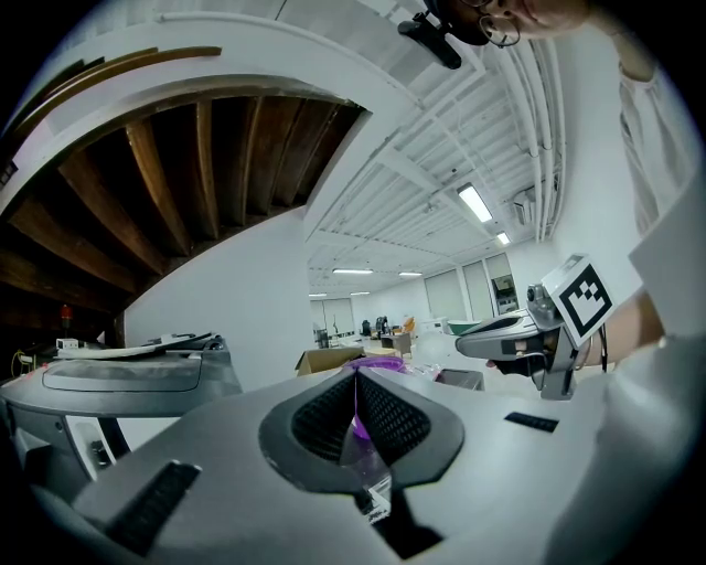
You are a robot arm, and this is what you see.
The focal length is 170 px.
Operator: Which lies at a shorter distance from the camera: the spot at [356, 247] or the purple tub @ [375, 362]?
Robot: It looks like the purple tub @ [375, 362] is nearer.
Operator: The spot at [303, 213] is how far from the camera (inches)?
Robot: It's roughly 72.6 inches from the lens.
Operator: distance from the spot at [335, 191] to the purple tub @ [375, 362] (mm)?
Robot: It's about 1595 millimeters.
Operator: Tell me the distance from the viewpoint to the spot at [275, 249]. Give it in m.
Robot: The camera is 1.577 meters from the spot at [275, 249].
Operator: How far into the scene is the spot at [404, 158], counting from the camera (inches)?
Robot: 54.2 inches or so.
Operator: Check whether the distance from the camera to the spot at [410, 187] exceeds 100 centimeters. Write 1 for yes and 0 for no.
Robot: 1
